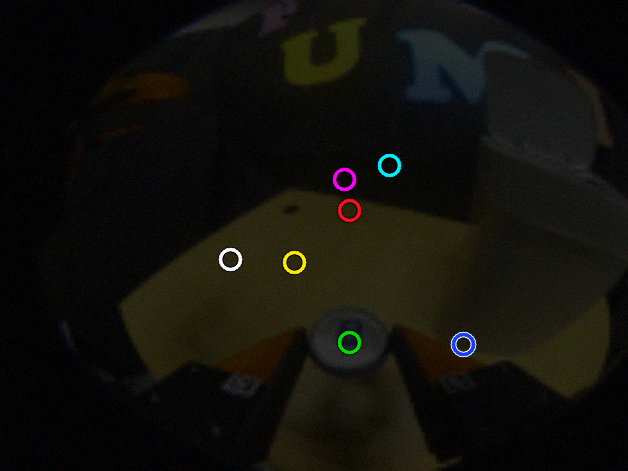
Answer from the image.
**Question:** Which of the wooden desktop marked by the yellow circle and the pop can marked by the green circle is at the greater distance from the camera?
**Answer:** The wooden desktop is more distant.

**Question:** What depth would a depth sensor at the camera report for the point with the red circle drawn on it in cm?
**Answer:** Its depth is about 58.2 centimetres.

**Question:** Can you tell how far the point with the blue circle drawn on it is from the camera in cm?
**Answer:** I'd say 20.0 centimetres.

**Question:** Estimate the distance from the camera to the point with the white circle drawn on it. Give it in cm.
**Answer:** Roughly 46.4 centimetres from the viewpoint.

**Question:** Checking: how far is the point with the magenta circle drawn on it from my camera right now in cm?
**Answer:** Looks like 60.9 centimetres.

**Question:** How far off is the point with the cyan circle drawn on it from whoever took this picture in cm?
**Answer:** Depth: 49.4 centimetres.

